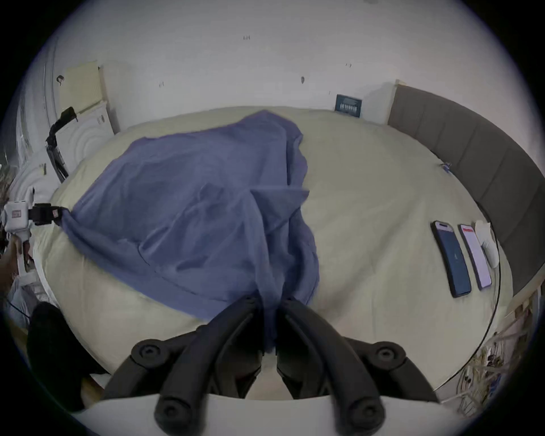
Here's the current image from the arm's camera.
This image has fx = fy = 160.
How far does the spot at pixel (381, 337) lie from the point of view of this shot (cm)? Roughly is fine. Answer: 11 cm.
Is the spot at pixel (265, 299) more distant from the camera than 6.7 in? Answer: No.
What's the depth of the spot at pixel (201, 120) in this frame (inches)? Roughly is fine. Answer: 23 in.
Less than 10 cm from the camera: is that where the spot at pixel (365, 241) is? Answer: No.
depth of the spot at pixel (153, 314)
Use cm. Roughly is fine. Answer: 13 cm.
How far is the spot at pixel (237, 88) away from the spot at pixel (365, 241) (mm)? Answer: 1076 mm.
